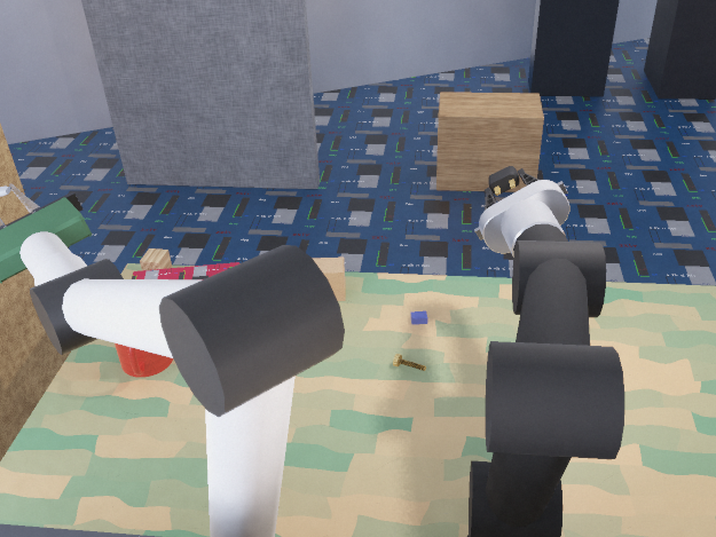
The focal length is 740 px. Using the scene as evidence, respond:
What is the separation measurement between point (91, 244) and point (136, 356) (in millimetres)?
1784

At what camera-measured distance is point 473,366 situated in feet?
3.646

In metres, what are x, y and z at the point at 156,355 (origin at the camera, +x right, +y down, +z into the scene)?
(-0.301, 0.130, 1.109)

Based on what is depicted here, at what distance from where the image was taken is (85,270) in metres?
0.684

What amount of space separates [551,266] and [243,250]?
2034 millimetres

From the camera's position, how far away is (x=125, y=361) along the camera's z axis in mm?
1109

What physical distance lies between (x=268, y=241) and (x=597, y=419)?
229.0cm

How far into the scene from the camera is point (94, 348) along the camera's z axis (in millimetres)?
1180

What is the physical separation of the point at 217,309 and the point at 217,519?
9.28 inches

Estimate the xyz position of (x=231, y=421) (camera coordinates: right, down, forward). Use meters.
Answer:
(-0.071, 0.086, 0.415)

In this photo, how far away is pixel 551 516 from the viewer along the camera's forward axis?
0.705 meters

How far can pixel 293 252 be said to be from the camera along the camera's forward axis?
0.389 metres

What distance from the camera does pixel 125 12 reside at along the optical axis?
2.681m

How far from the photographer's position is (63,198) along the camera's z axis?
0.840 m

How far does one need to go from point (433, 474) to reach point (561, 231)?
352 millimetres

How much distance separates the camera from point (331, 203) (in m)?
2.921

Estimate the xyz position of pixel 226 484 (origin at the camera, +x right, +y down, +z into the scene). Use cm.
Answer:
(-8.4, 13.9, 47.5)
